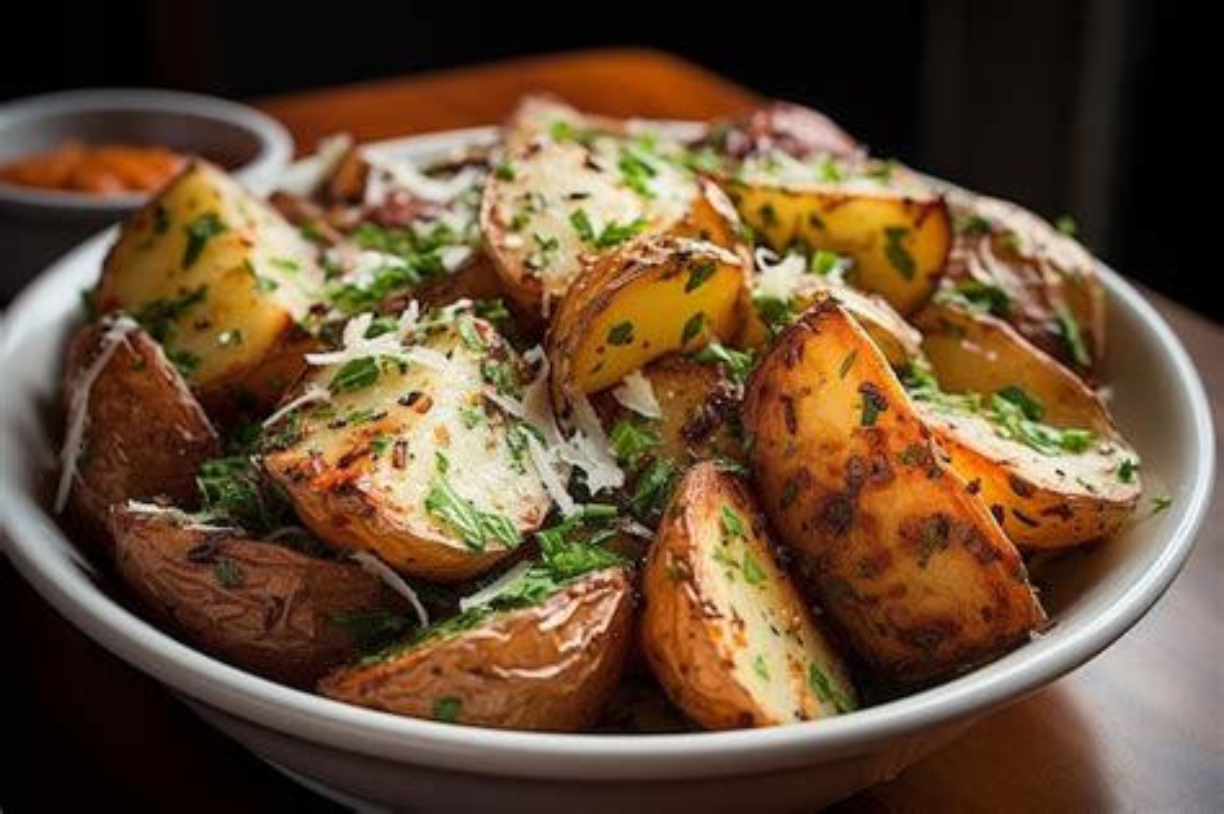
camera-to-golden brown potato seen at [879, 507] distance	495 millimetres
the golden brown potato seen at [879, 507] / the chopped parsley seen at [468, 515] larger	The golden brown potato
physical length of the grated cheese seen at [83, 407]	41 millimetres
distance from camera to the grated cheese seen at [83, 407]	566 millimetres
